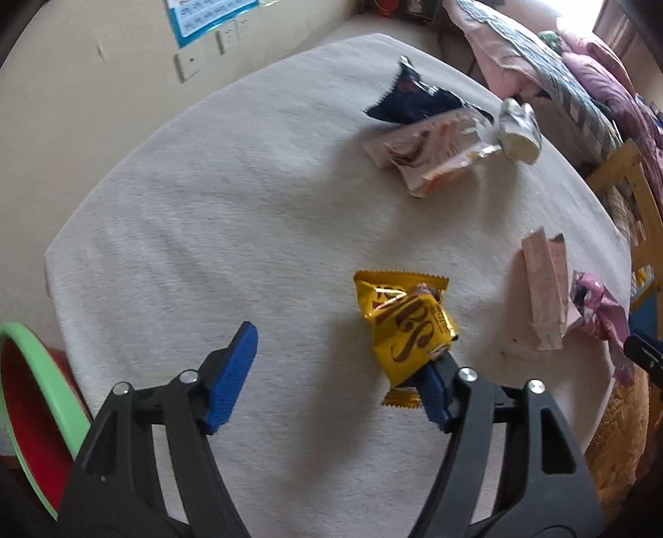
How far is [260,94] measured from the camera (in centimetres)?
19.8

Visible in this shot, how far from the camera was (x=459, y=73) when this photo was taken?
24.4 cm

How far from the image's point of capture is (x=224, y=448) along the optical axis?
0.10 m

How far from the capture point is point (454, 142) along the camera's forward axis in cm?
15.2

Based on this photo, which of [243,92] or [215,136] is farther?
[243,92]

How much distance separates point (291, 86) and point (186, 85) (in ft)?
1.66

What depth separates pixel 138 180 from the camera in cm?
16.0

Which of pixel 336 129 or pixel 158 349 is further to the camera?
pixel 336 129

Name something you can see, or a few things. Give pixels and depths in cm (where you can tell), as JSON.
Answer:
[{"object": "yellow snack wrapper", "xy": [408, 331], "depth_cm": 8.9}, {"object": "cloth-covered worktop", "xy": [248, 207], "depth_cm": 15.5}, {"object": "green-rimmed red bin", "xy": [25, 393]}]

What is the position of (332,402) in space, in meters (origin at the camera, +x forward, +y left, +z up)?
(0.118, -0.002, -0.074)

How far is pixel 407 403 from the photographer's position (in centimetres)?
9.4

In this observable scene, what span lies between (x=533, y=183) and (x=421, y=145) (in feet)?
0.47

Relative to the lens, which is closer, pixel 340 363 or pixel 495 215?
pixel 340 363

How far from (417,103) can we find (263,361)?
0.643 ft

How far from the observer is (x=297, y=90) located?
0.20 m

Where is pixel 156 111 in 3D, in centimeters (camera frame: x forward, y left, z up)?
(41.5, 40.3, 34.9)

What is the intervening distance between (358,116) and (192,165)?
0.461 ft

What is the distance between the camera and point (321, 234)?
151mm
